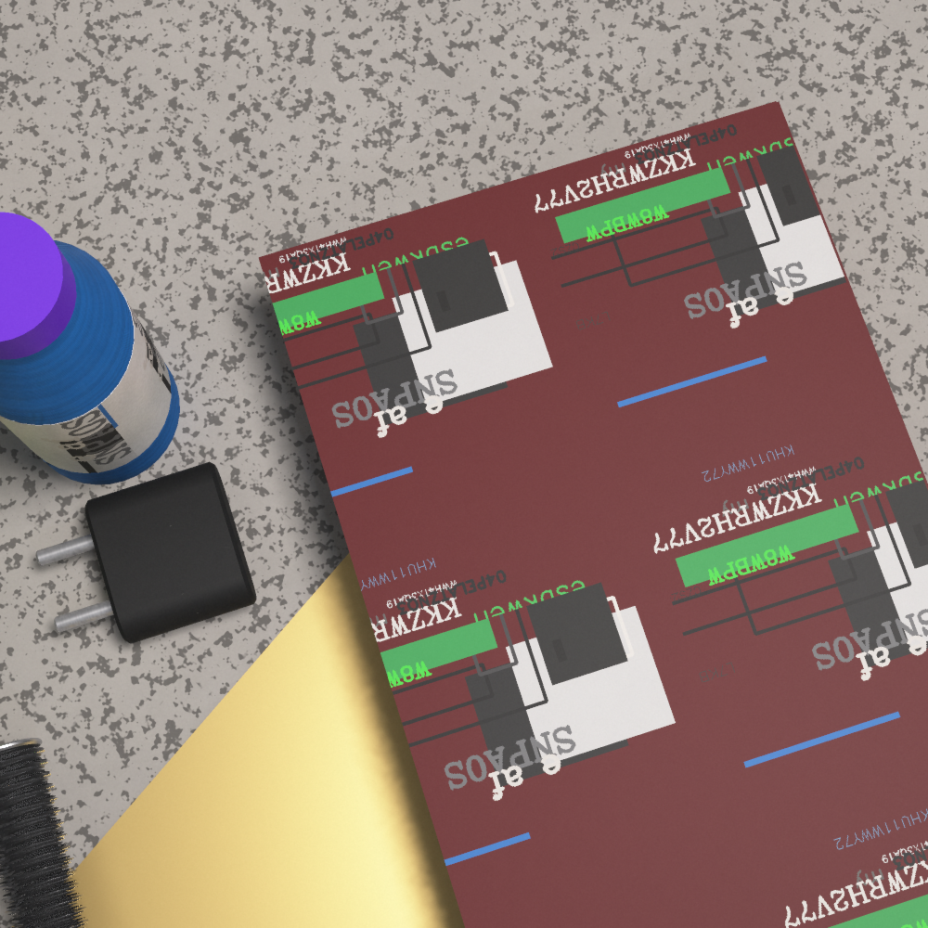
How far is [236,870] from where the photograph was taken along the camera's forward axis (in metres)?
0.46

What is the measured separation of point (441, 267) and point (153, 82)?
116mm

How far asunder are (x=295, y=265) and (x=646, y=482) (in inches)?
4.30

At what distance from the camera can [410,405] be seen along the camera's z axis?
0.45m

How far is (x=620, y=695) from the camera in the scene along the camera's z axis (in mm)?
432

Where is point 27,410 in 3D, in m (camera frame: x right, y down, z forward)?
(-0.102, -0.012, 0.403)

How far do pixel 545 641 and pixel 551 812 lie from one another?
0.139 ft

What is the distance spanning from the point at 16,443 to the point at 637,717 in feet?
0.62

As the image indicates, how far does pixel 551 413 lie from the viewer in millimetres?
449

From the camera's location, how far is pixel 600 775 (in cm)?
42.8

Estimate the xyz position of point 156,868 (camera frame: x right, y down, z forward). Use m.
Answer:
(-0.081, 0.107, 0.456)

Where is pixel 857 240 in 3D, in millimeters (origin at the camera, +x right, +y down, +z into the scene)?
(113, -64, 495)

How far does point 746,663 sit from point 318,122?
20.1cm

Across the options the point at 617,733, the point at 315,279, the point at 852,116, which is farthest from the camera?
the point at 852,116

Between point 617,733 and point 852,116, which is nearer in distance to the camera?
point 617,733

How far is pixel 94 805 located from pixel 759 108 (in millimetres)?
260

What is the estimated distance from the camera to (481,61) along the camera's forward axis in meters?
0.51

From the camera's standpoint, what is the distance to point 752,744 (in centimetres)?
42.9

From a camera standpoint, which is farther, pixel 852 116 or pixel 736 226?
pixel 852 116

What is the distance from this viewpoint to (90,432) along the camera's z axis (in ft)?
1.41

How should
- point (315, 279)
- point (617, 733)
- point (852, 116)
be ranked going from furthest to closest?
point (852, 116), point (315, 279), point (617, 733)

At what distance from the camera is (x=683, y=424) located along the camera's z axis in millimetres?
448
